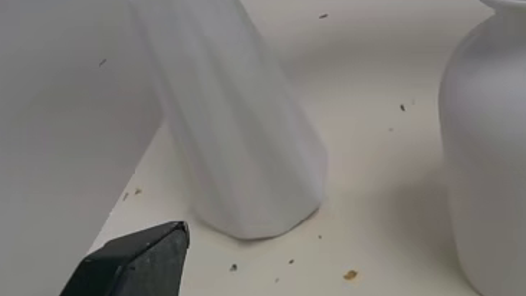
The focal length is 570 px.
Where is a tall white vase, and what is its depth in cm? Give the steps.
Location: (250, 147)
Edges: (164, 113), (284, 76)
Span in pixels = √((284 - 164)² + (113 - 76)²) = 126 px
True span ≈ 6.1 cm
Depth = focal length · true span / span in pixels = 570 · 6.1 / 126 = 27.6 cm
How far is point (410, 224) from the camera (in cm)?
29.3
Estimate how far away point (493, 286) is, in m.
0.239
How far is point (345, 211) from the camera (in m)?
0.311
